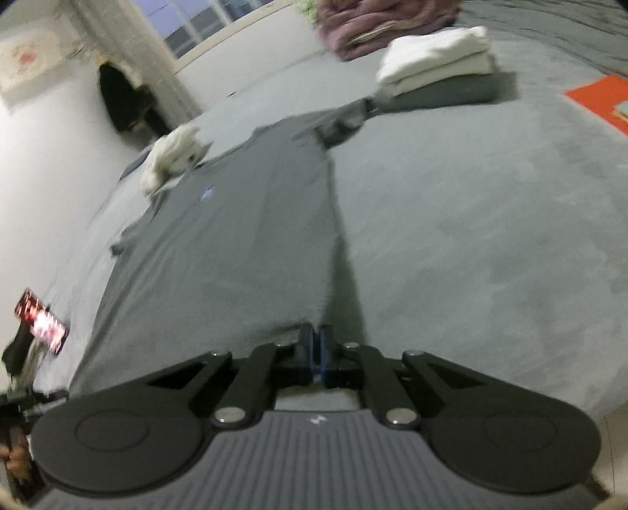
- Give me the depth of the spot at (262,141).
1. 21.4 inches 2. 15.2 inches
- 1. 21.4 inches
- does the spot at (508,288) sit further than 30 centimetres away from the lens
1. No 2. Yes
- 1. No
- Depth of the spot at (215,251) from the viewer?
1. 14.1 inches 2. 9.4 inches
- 1. 14.1 inches
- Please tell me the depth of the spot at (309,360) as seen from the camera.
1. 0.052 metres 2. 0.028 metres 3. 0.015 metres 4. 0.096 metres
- 4. 0.096 metres
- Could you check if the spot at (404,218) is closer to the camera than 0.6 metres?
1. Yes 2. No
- 1. Yes
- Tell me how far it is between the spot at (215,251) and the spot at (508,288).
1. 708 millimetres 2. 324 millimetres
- 2. 324 millimetres
